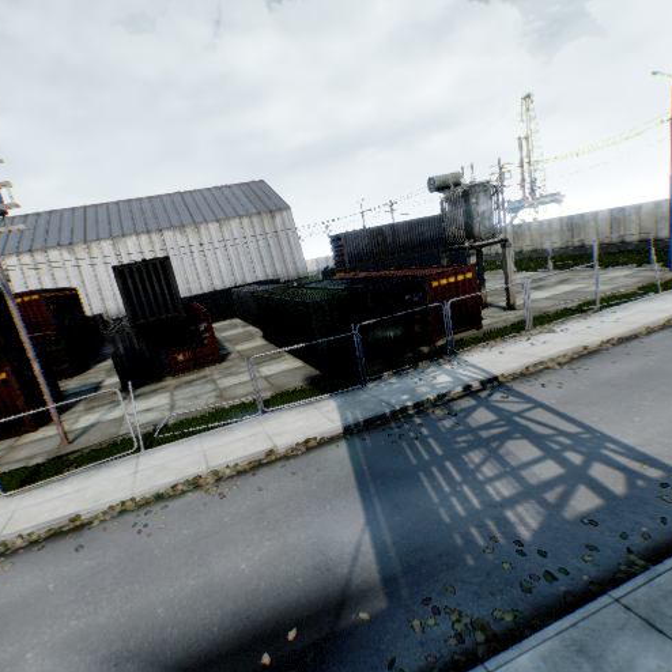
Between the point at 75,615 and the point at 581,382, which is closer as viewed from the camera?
the point at 75,615

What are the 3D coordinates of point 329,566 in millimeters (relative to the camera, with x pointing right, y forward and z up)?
(-108, 6969, -3853)

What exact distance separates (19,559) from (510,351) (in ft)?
51.1

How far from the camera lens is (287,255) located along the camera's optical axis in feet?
198

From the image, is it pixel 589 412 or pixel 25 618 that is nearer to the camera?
pixel 25 618

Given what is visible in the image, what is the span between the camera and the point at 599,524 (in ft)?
22.5

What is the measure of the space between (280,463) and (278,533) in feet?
9.87

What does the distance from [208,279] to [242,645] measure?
5436 centimetres

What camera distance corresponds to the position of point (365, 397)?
14122 millimetres

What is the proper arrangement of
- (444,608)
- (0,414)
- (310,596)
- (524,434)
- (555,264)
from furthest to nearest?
(555,264) > (0,414) > (524,434) > (310,596) > (444,608)

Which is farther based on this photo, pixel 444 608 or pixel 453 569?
pixel 453 569

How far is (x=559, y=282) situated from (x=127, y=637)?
2951 centimetres

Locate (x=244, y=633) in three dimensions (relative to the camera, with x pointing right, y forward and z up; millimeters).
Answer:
(-1328, 5931, -4291)

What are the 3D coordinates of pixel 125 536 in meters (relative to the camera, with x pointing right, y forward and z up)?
(-4.53, 8.96, -4.33)

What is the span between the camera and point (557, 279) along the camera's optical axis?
97.9 feet

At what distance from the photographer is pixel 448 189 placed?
2360cm

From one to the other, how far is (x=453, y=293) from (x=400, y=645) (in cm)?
1587

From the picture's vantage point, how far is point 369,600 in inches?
241

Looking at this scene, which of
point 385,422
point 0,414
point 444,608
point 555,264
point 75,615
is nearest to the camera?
point 444,608

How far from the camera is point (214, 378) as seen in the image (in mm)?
20722

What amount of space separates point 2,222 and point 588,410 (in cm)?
7047

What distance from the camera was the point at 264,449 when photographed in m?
11.6

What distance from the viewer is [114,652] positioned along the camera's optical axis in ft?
19.6
